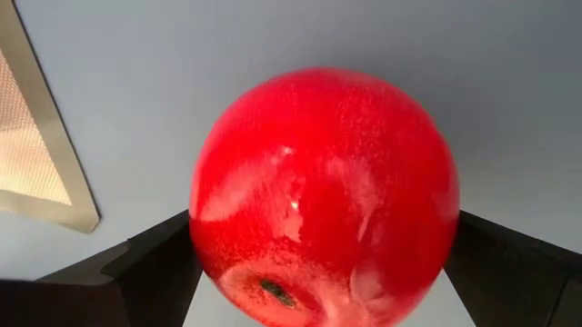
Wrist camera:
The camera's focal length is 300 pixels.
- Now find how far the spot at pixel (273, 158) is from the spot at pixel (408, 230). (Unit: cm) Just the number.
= 3.4
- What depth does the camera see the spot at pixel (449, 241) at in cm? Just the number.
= 7.3
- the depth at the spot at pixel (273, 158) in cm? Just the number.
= 6.5
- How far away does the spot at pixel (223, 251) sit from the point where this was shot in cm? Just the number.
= 7.1
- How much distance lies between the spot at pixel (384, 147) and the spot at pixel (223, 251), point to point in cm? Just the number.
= 4.4
